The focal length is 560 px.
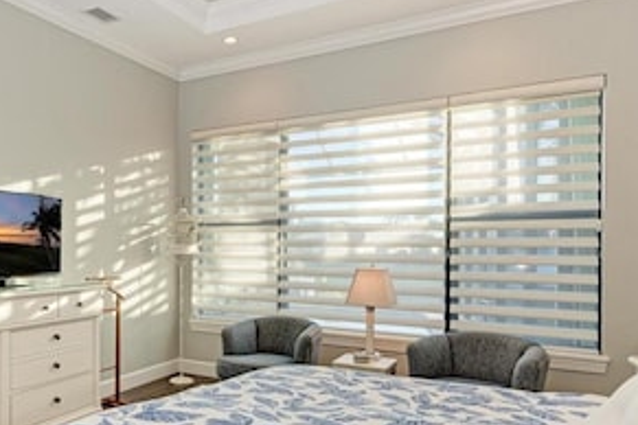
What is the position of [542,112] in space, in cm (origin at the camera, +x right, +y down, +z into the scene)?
(140, -65, 438)

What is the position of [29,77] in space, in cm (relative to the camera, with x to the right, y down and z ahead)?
(-198, -94, 356)

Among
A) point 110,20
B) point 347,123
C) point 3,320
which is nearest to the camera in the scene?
point 3,320

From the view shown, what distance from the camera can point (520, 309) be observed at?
4.32 meters

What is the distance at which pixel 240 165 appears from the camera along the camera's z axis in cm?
513

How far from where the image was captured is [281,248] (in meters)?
4.94

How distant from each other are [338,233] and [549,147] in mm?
1521

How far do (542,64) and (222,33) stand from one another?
2.24m

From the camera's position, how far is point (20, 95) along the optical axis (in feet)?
11.4

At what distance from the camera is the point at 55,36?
383cm

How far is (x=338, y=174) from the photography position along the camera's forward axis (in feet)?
15.7

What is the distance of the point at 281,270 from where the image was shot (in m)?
4.92

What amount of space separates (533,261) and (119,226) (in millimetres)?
3025

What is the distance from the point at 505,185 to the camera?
14.5 ft

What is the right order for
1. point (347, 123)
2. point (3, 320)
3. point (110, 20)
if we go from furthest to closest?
point (347, 123), point (110, 20), point (3, 320)

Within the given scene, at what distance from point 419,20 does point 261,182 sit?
1.72 m

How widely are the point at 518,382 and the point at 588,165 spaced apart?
1.61 meters

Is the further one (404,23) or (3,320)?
(404,23)

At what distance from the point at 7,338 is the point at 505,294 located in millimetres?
3305

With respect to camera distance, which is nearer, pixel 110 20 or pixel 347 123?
pixel 110 20

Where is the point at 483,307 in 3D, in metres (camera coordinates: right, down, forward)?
(1.08, 0.69, 4.40)

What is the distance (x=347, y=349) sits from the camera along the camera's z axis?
15.4 ft

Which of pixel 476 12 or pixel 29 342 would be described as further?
pixel 476 12
